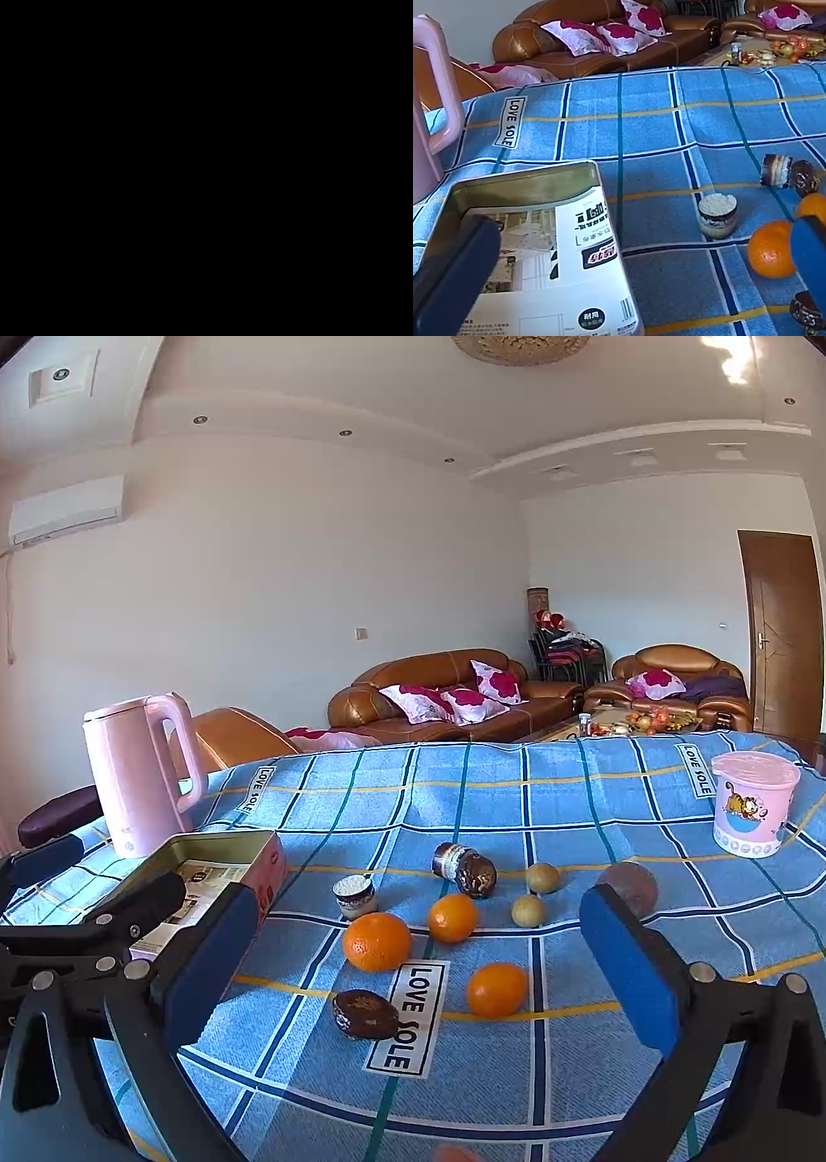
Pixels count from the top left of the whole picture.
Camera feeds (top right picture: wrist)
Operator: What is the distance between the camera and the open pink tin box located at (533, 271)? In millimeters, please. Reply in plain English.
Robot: In camera coordinates, the open pink tin box located at (533, 271) has a depth of 275 mm.
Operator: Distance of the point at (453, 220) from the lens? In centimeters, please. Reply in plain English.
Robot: The camera sees the point at (453, 220) at a depth of 30.8 cm.
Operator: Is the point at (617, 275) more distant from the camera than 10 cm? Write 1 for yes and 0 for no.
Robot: 1
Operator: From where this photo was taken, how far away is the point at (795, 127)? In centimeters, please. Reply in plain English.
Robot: The point at (795, 127) is at a depth of 42.4 cm.
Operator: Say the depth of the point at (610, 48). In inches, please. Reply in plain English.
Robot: The point at (610, 48) lies at roughly 94.5 in from the camera.
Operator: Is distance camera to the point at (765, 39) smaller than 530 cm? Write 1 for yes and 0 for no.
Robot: 1
